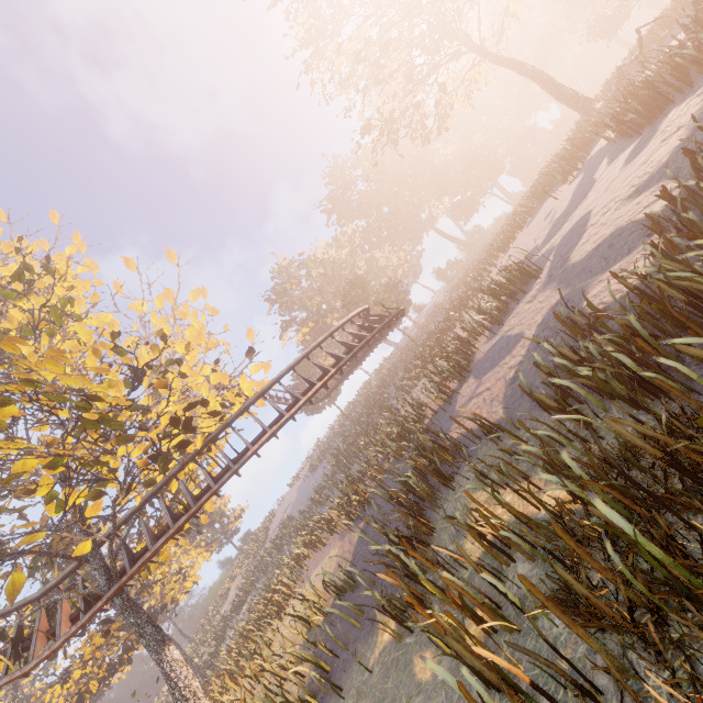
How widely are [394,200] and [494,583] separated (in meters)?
64.4

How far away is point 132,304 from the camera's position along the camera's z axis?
13328 millimetres

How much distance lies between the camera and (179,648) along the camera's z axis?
28.0 m

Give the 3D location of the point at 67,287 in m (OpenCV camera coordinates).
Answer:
(-13.08, -2.96, 16.19)

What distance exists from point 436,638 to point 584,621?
3.07m

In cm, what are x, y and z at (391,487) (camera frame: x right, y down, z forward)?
(161, 544, 1409)

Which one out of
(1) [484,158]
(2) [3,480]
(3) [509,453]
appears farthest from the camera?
(1) [484,158]

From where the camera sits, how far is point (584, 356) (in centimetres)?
610

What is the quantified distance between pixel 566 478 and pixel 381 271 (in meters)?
56.9

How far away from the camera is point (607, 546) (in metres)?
3.04

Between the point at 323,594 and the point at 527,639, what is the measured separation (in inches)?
430

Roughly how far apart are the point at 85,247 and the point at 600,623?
22.7m

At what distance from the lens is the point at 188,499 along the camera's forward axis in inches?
507

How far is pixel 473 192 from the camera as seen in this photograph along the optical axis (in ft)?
178

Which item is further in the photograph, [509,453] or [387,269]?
[387,269]

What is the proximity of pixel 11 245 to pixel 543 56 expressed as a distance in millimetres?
67021

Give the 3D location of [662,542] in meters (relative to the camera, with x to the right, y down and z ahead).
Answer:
(2.76, 1.69, 3.12)

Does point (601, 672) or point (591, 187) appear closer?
point (601, 672)

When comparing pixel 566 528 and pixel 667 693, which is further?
pixel 566 528

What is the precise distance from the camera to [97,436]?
10234 mm

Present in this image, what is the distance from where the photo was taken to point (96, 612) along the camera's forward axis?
11.0m

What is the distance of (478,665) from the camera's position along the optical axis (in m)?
3.30

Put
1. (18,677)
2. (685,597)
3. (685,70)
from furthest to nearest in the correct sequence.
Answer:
(685,70) > (18,677) > (685,597)
